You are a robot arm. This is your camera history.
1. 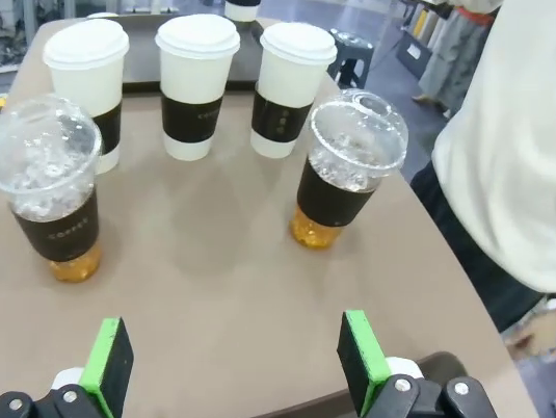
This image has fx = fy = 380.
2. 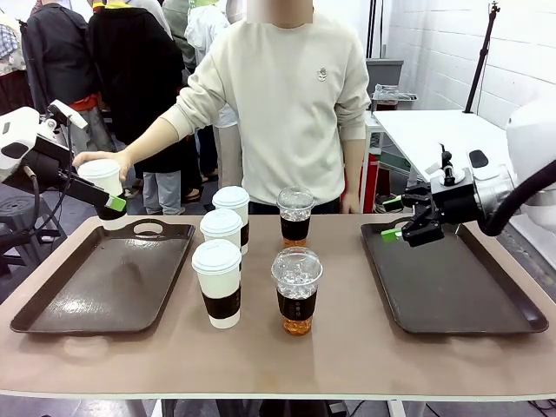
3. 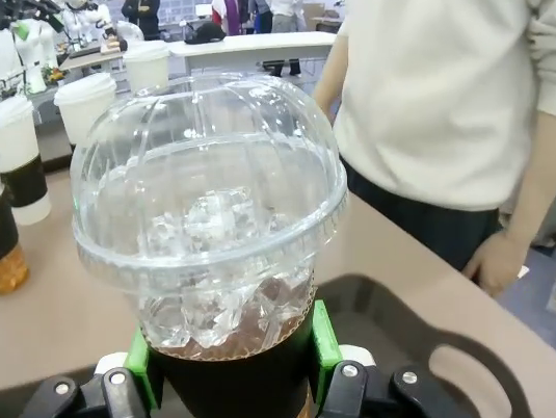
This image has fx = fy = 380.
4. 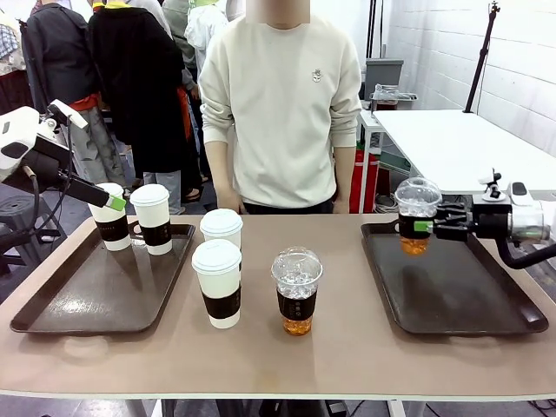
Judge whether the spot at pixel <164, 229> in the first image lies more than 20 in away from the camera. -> no
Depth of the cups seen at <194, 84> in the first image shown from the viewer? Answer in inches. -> The cups seen at <194, 84> in the first image shown is at a depth of 14.8 in.
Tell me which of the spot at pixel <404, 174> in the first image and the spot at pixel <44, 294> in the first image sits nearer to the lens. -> Between the spot at pixel <44, 294> in the first image and the spot at pixel <404, 174> in the first image, the nearer to the camera turns out to be the spot at pixel <44, 294> in the first image.
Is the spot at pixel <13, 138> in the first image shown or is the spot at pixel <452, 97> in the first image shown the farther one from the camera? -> Between the spot at pixel <452, 97> in the first image shown and the spot at pixel <13, 138> in the first image shown, the one that lies farther from the camera is the spot at pixel <452, 97> in the first image shown.
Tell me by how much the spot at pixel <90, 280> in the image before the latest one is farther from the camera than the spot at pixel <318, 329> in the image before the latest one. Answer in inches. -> The depth gap between the spot at pixel <318, 329> in the image before the latest one and the farther spot at pixel <90, 280> in the image before the latest one is 9.5 in.
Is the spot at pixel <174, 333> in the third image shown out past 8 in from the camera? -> no
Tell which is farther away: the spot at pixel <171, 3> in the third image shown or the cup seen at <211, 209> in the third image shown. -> For the spot at pixel <171, 3> in the third image shown versus the cup seen at <211, 209> in the third image shown, the deeper object is the spot at pixel <171, 3> in the third image shown.
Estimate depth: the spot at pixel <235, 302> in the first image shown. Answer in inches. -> From the lens, the spot at pixel <235, 302> in the first image shown is about 13.8 in away.
